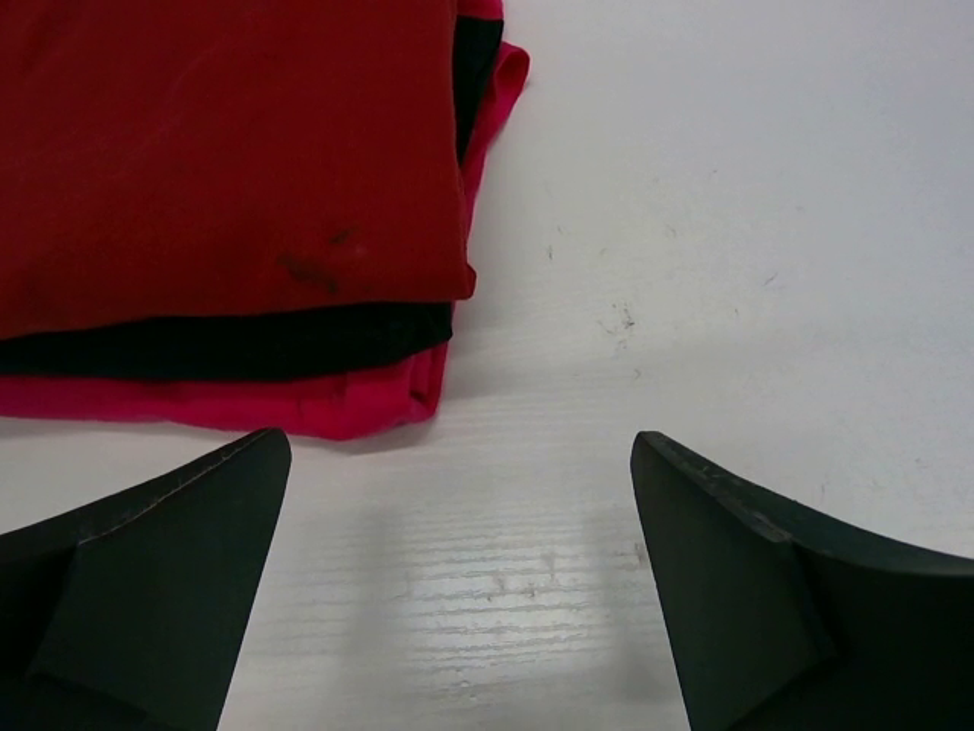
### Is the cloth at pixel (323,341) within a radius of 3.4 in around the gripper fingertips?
Yes

